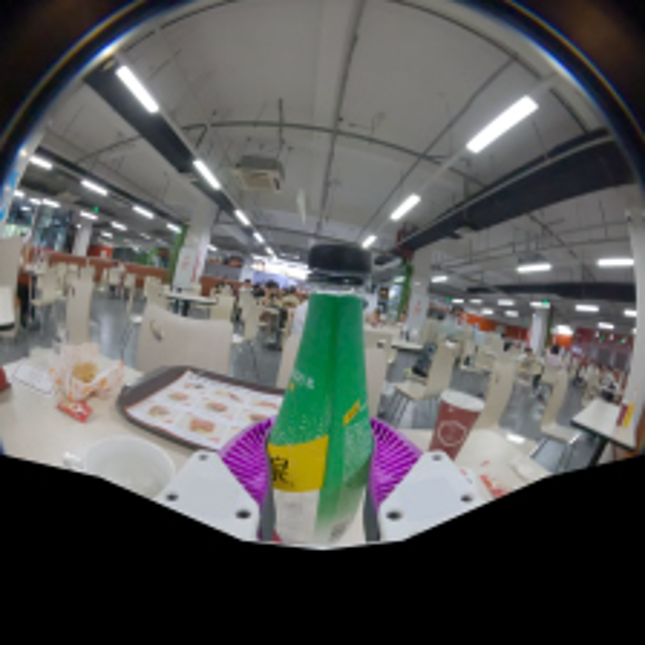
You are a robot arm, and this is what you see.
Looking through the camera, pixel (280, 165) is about 3.52 m away.
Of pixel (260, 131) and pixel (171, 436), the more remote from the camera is pixel (260, 131).
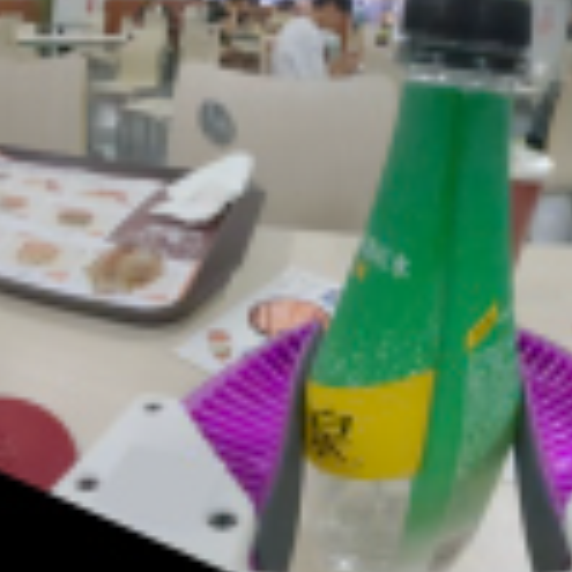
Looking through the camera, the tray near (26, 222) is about 0.43 m away.
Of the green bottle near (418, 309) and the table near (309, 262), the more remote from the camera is the table.
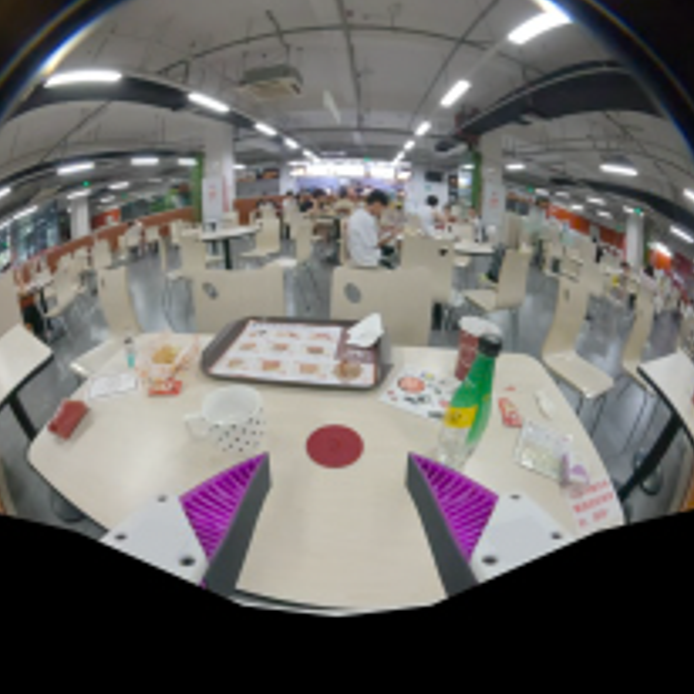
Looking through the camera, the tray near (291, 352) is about 0.67 m away.
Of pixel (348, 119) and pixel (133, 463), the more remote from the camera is pixel (348, 119).
